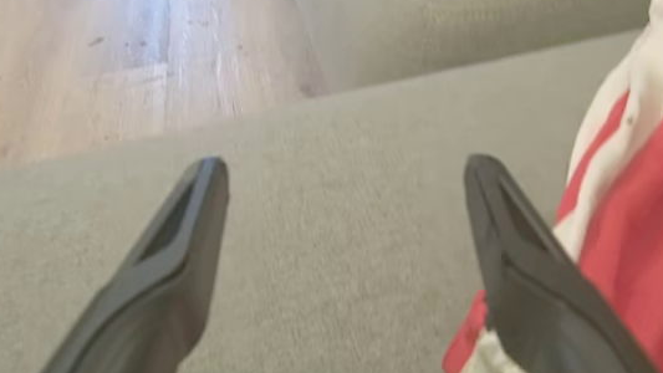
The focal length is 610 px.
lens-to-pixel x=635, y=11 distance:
0.51 meters
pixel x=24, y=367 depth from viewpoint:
0.23 meters
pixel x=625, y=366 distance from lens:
0.07 meters
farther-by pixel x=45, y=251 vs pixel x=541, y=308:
0.20 meters
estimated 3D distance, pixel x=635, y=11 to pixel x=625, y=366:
0.53 meters
